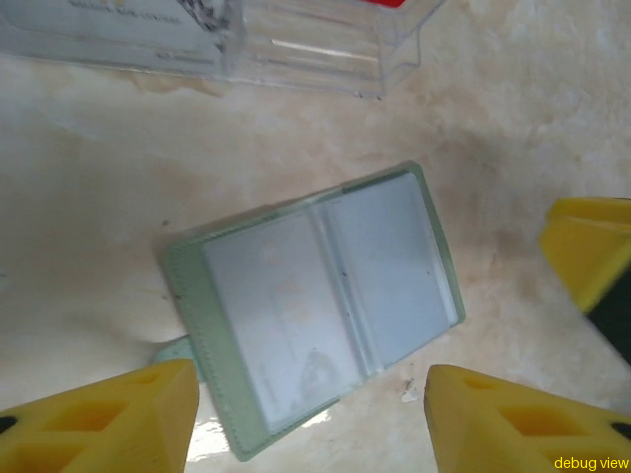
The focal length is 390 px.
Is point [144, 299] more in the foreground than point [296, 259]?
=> yes
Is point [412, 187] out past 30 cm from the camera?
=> no
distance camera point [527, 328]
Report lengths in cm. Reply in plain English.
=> Roughly 29 cm from the viewpoint.
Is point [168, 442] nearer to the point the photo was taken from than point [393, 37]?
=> yes
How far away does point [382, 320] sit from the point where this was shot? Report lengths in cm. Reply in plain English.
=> 21 cm.
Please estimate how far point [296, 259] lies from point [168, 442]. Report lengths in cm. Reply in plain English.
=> About 12 cm apart.
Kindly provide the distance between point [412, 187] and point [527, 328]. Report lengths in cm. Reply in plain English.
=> It comes to 15 cm.
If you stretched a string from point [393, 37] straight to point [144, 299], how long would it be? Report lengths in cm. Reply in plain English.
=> Straight line: 21 cm.
